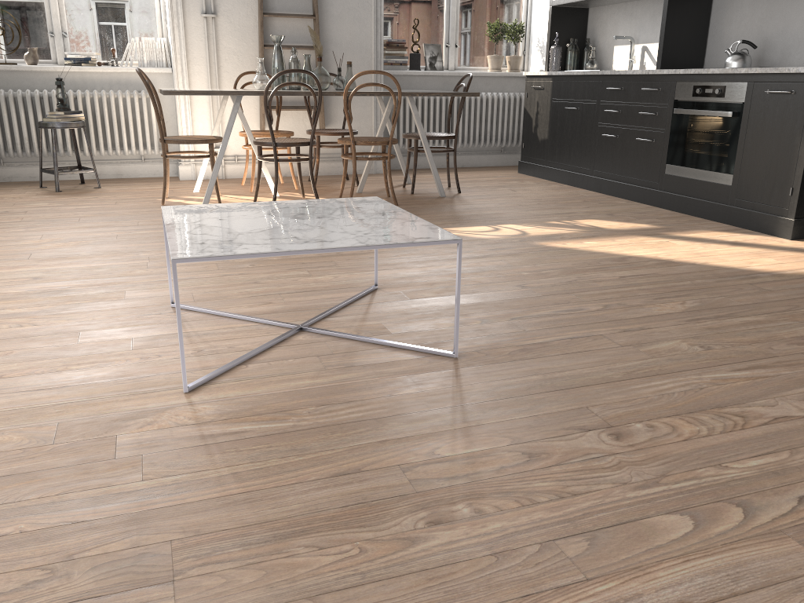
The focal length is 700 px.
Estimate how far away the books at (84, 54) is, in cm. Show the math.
Opposite edges: (64, 54), (99, 54)
Physical size ≈ 30.2 cm
Apparent size = 99 − 64 = 35 px
Distance from the camera = focal length × physical size / apparent size = 700 × 30.2 / 35 = 604.0 cm
